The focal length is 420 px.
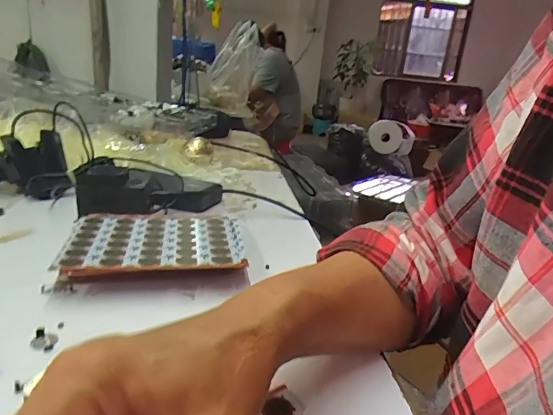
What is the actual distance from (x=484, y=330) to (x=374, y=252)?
88 millimetres

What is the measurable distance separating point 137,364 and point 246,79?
1761 millimetres

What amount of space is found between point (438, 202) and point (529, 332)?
131 mm

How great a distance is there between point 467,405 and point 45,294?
1.010ft

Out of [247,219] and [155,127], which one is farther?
[155,127]

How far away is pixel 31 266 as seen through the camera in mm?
370

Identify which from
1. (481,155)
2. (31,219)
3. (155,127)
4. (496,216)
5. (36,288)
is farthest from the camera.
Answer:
(155,127)

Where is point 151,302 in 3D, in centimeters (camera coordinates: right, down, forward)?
(-10.2, 7.7, 34.3)

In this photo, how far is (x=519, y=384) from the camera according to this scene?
19.2 cm

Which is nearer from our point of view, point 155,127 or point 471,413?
point 471,413

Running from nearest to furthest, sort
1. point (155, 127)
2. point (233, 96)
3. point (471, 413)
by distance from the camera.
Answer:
1. point (471, 413)
2. point (155, 127)
3. point (233, 96)

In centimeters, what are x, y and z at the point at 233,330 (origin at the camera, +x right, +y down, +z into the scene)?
(-1.9, 5.3, 18.1)

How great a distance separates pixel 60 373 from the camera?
0.142 metres

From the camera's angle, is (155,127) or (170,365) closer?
(170,365)

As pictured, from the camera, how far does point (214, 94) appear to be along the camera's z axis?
180.4 cm

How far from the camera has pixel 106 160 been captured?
59.3cm

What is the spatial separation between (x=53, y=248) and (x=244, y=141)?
653mm

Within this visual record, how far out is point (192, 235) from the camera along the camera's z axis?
16.12 inches

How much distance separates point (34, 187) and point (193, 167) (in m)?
0.254

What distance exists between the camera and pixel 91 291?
0.346m

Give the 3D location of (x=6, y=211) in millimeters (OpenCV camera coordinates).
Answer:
(-314, 5, 489)

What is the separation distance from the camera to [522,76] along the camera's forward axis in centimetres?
25.2

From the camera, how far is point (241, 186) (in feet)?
2.201
